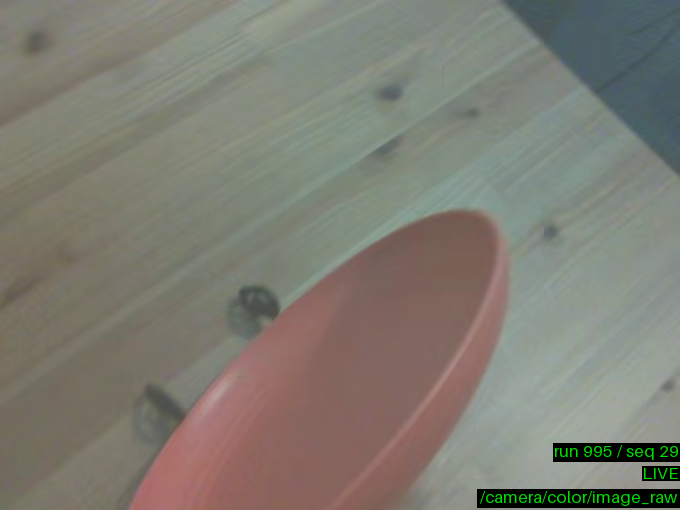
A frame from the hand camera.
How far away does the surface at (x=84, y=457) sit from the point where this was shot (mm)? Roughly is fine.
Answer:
340 mm.
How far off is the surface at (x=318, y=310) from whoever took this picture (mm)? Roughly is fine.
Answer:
346 mm.
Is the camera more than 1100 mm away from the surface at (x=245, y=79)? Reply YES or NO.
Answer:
NO.
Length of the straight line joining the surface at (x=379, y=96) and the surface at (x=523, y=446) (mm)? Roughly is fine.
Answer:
250 mm.
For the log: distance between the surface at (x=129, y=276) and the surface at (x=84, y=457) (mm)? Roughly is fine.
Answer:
102 mm.
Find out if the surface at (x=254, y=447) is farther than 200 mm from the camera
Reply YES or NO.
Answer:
YES.
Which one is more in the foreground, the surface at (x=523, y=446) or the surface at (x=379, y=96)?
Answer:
The surface at (x=523, y=446).
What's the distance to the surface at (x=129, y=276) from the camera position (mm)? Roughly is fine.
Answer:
384 mm.
